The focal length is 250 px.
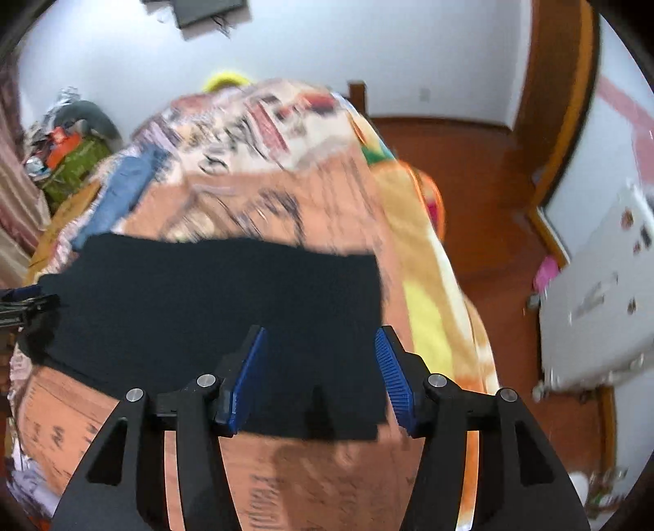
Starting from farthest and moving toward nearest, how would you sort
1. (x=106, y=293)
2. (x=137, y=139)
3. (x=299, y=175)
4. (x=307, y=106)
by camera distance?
(x=137, y=139) → (x=307, y=106) → (x=299, y=175) → (x=106, y=293)

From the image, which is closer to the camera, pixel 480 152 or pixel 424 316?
pixel 424 316

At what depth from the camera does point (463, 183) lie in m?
1.091

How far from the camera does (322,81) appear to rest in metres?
1.232

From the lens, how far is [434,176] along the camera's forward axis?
1134 mm

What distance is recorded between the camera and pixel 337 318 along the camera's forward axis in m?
0.230

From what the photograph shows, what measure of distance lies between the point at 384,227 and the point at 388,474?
0.262 m

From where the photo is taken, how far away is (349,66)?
1.152 metres

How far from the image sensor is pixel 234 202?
1.094 ft

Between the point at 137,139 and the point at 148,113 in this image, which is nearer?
the point at 137,139

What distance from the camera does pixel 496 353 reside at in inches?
25.54

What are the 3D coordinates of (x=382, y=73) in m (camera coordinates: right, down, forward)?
(0.396, -1.236, 1.192)

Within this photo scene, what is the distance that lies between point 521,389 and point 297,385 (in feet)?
2.717

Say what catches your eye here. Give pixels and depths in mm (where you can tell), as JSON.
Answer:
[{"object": "white appliance", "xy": [600, 310]}, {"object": "pants", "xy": [229, 302], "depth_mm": 228}]

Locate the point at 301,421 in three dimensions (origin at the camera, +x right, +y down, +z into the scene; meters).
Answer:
(-0.015, 0.124, 0.181)

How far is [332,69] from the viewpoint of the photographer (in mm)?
1160

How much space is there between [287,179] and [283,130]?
0.532ft

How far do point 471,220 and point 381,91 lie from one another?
1040 millimetres
